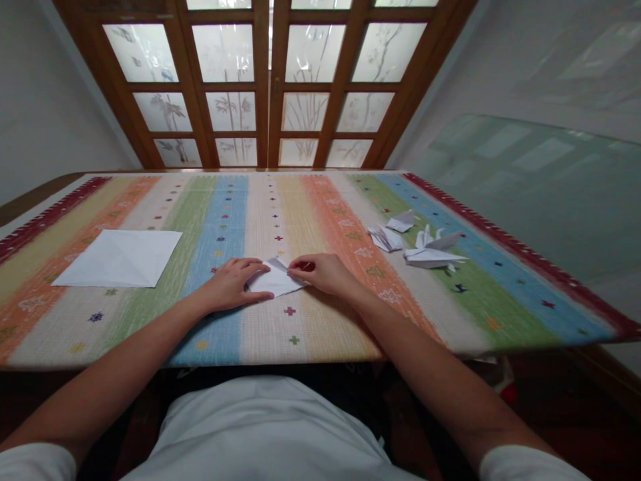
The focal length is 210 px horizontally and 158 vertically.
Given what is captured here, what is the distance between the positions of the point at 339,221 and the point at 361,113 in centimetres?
194.9

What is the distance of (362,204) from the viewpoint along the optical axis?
2.393 feet

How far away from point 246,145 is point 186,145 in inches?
23.24

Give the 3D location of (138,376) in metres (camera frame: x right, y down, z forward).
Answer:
(-0.233, 0.239, 0.217)

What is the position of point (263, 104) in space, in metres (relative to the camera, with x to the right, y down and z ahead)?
(-0.479, -1.538, 1.720)

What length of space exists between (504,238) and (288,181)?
66.7cm

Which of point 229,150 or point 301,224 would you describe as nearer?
point 301,224

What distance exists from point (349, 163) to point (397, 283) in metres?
2.27

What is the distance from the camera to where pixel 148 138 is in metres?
1.58

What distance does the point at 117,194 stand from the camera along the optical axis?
1.830 ft

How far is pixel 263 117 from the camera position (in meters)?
1.82

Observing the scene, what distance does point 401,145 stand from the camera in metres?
2.23

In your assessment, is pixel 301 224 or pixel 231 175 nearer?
pixel 301 224

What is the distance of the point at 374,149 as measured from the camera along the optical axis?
2.26 metres

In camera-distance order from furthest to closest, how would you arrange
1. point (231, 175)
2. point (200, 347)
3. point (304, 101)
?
1. point (304, 101)
2. point (231, 175)
3. point (200, 347)

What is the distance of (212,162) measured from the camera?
6.717ft

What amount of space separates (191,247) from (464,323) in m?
0.58

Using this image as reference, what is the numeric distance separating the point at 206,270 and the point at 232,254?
7.6 cm

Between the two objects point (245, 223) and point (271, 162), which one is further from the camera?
point (271, 162)

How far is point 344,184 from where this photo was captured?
827 mm

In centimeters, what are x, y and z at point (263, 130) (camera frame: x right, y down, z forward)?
(-52.7, -137.6, 190.0)

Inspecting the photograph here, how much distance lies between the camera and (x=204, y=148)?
1896 mm

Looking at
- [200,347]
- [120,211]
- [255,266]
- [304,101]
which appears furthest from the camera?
[304,101]
